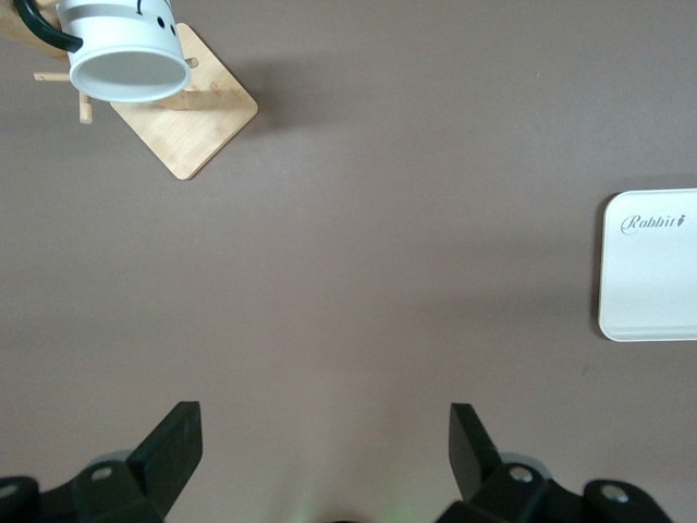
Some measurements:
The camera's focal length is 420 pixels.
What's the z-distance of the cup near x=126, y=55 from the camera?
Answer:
About 328 millimetres
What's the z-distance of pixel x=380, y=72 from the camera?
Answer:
About 590 millimetres
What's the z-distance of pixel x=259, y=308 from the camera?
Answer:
About 654 millimetres
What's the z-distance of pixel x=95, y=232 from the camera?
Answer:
About 650 millimetres
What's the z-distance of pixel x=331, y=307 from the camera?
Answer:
About 647 millimetres
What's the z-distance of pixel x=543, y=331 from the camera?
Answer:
About 635 millimetres
